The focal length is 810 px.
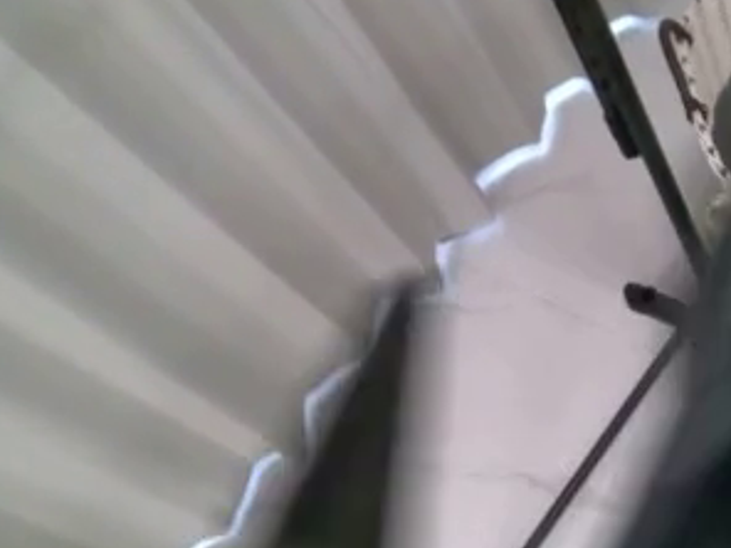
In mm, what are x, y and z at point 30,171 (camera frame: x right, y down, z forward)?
(-427, -131, 1128)

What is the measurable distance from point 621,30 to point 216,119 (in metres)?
0.934

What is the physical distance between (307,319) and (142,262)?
324 millimetres

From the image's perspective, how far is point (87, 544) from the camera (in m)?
1.350

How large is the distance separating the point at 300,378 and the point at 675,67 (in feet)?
2.999

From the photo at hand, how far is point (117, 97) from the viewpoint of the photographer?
1.158 meters

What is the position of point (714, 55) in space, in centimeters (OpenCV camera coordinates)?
(45.6, -28.8, 100.7)

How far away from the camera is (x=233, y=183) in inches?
51.42

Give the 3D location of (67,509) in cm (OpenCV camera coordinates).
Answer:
(-45.4, 36.8, 131.2)

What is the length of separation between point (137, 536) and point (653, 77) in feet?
4.268

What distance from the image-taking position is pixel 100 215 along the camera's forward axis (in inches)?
47.28

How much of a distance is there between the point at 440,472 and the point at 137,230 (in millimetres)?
601

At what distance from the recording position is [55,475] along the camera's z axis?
4.201 feet

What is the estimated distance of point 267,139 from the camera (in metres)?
1.306

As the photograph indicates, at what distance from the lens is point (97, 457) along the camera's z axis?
51.48 inches

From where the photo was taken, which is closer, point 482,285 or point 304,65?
point 304,65

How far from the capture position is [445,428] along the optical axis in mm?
1359

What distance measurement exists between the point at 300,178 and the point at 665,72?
782mm

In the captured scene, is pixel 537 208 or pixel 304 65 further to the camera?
pixel 537 208

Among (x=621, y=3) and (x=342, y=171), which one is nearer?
(x=342, y=171)

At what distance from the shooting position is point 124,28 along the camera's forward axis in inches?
44.53
